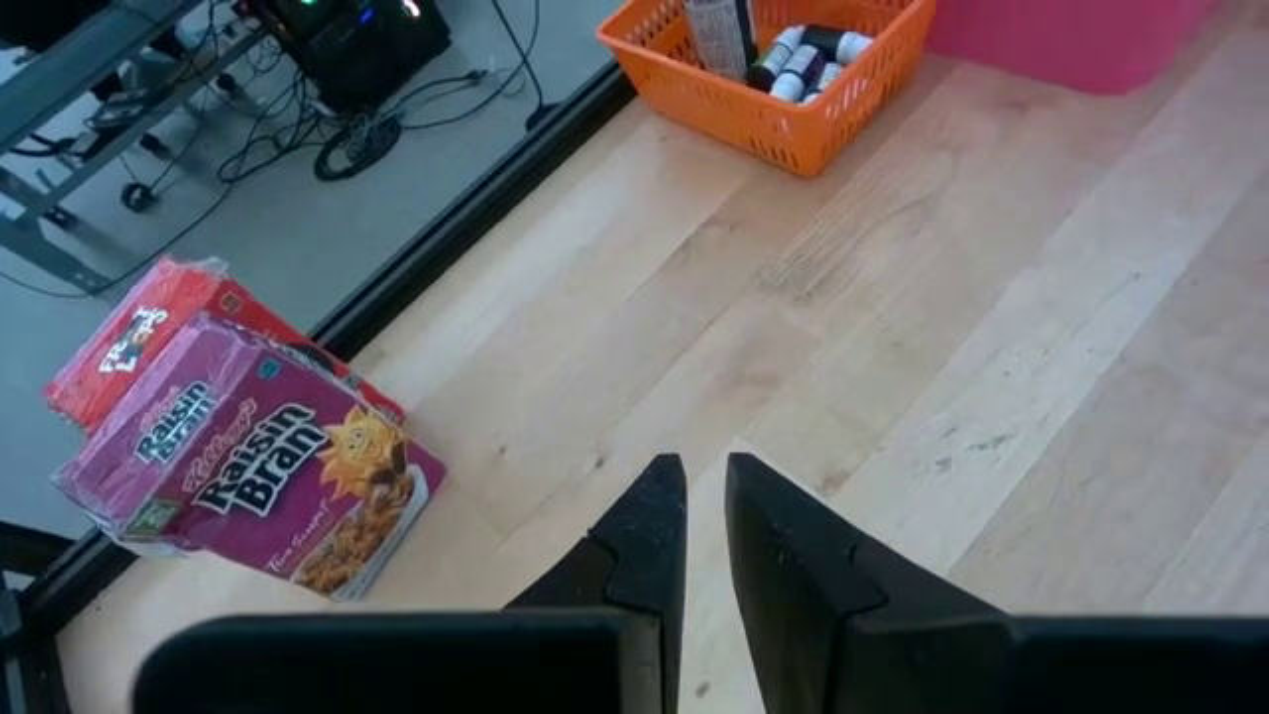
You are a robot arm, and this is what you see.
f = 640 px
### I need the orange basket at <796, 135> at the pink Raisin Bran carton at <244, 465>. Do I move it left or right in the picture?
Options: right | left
left

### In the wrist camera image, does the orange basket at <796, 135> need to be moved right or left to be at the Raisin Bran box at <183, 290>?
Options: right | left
left

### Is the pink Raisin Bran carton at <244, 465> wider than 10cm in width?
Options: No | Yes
No

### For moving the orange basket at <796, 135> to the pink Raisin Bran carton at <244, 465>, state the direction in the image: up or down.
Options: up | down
down

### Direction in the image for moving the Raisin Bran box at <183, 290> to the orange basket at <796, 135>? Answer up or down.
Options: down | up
up

